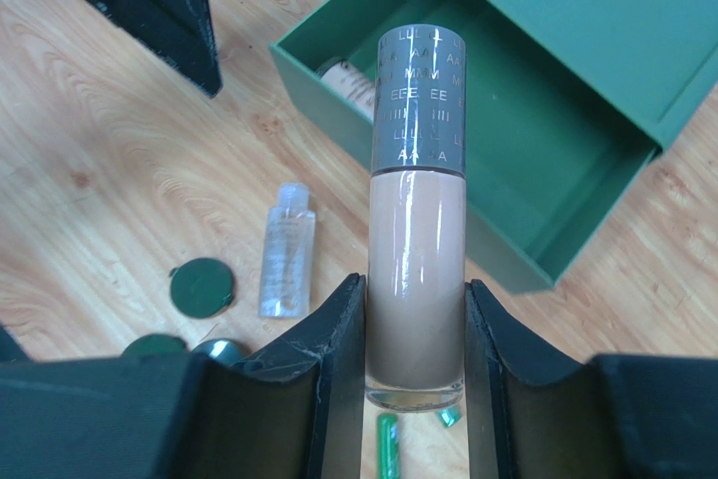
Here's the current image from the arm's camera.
Side to side, the width of the bottle @ (290, 220) is about 4.0 cm.
Physically, the bottle @ (290, 220) is about 11.6 cm in length.
